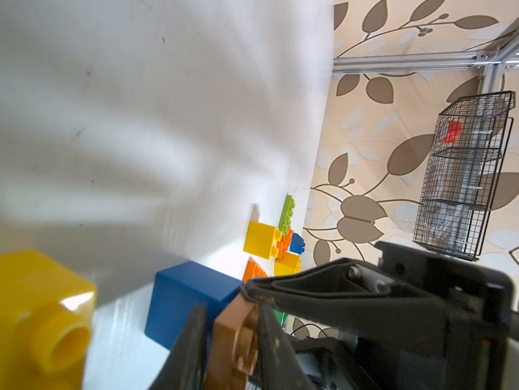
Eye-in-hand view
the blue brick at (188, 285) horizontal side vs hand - Left
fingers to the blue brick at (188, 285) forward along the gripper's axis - 0.014 m
